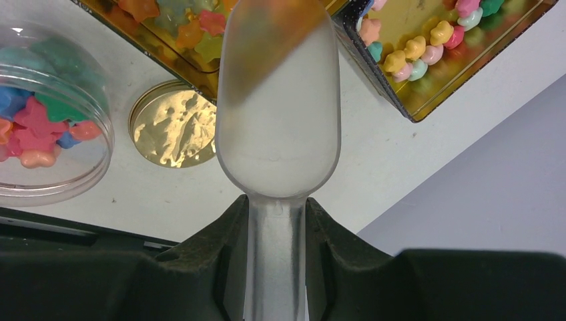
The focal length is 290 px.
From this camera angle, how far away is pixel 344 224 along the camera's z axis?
55.5 centimetres

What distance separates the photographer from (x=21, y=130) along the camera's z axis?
0.162m

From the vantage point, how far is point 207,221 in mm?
360

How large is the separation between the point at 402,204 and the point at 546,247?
0.758 ft

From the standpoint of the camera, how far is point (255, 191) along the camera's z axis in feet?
0.405

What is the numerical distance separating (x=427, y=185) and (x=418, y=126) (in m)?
0.227

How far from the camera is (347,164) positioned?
40.5 cm

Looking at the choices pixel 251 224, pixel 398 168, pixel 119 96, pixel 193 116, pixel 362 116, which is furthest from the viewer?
pixel 398 168

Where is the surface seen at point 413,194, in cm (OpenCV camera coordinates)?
(27.5, 7.2, 59.9)

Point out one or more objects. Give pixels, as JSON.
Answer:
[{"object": "clear plastic scoop", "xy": [279, 120]}]

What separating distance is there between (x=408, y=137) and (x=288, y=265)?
0.369 m

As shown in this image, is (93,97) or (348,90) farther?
(348,90)

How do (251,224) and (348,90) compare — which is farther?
(348,90)

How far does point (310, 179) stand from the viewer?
12.3 cm

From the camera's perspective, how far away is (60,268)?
0.103ft

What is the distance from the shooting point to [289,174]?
123 millimetres

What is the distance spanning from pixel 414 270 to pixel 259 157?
0.311 feet

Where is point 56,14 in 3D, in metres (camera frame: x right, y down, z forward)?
(-0.127, -0.082, 0.162)
